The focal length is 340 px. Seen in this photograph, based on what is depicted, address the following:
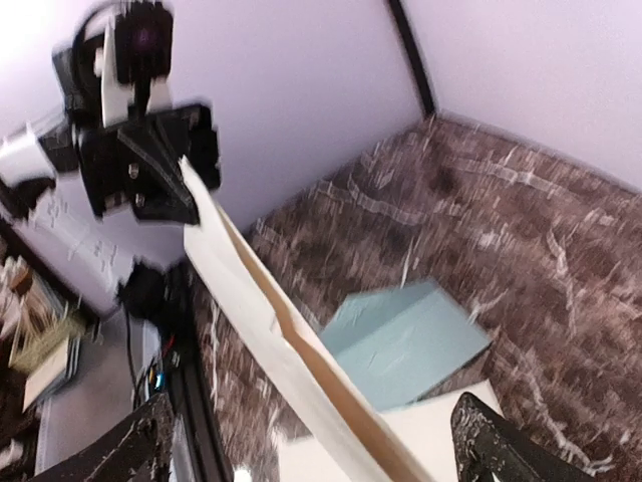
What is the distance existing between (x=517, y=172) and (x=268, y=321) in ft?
1.847

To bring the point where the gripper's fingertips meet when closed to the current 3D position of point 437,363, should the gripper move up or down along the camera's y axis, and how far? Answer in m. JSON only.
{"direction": "down", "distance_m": 0.087}

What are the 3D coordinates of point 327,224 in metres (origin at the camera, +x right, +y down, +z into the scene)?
(0.030, -0.033, 0.642)

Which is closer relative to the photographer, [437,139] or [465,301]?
[465,301]

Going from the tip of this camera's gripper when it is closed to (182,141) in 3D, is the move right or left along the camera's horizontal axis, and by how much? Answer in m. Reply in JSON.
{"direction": "left", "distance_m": 0.079}

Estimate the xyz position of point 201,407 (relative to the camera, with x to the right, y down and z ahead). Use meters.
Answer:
(-0.161, 0.241, 0.446)

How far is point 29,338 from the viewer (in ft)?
2.442

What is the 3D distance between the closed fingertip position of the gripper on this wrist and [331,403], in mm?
32

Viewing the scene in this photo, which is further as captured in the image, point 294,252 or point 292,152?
point 292,152

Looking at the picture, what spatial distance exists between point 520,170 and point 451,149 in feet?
0.542

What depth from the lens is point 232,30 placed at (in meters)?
0.576

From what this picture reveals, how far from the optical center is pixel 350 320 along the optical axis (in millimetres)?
458

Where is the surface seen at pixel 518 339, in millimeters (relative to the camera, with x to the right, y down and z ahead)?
(237, 112, 335)

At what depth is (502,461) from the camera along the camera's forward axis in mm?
62

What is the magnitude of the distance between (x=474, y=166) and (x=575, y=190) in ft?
0.652

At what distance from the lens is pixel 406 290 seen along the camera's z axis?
0.456 m

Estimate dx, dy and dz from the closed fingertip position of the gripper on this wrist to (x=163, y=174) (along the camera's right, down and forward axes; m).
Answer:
(-0.081, -0.089, 0.079)

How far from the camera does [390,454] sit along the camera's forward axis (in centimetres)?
11.1

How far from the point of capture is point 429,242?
50.4cm

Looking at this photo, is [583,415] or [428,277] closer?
[583,415]

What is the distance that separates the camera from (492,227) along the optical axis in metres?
0.469

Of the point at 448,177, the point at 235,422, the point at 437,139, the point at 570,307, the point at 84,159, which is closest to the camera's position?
the point at 84,159

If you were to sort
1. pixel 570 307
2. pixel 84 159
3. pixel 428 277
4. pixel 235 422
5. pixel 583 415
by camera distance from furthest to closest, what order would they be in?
pixel 428 277, pixel 235 422, pixel 570 307, pixel 583 415, pixel 84 159

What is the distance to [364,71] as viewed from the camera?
0.720m

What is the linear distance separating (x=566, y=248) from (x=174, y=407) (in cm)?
61.8

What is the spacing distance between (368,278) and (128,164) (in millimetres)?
385

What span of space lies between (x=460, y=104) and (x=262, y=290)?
30.44 inches
